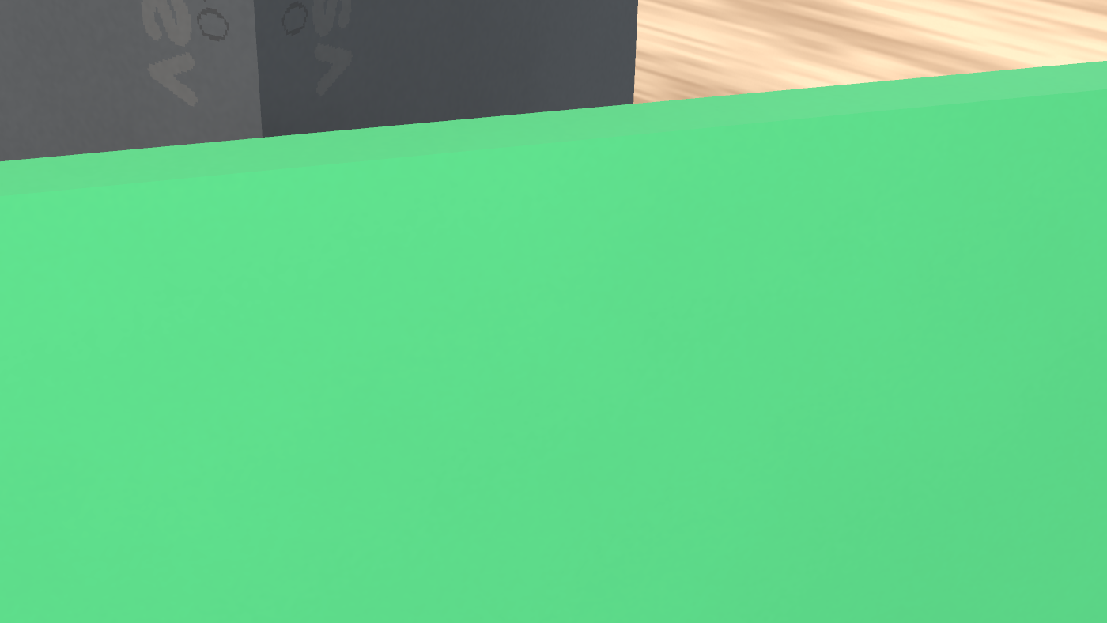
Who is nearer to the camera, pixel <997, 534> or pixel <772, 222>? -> pixel <772, 222>
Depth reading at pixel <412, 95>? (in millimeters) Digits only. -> 156
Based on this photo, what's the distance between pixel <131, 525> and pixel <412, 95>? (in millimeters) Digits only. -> 49
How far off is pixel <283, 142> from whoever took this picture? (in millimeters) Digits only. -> 129
